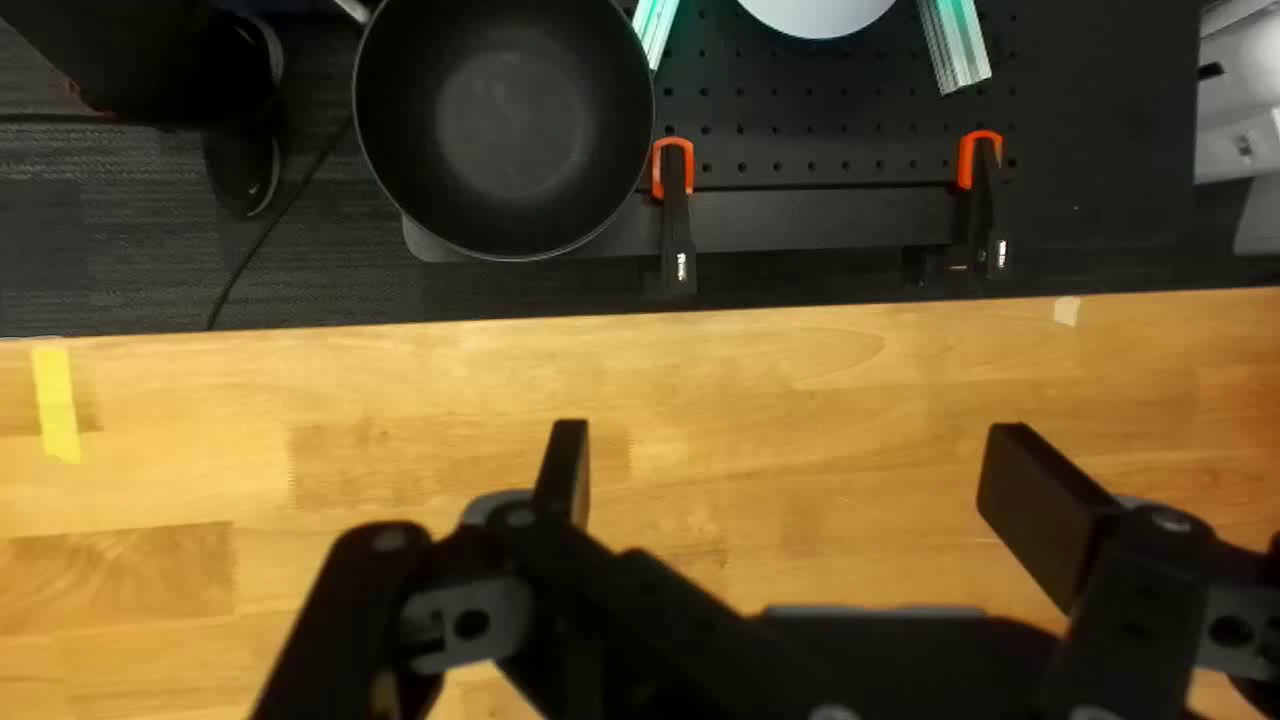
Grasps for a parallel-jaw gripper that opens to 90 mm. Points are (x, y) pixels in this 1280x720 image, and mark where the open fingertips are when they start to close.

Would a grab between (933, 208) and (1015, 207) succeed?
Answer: Yes

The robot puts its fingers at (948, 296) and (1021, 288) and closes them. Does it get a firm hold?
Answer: No

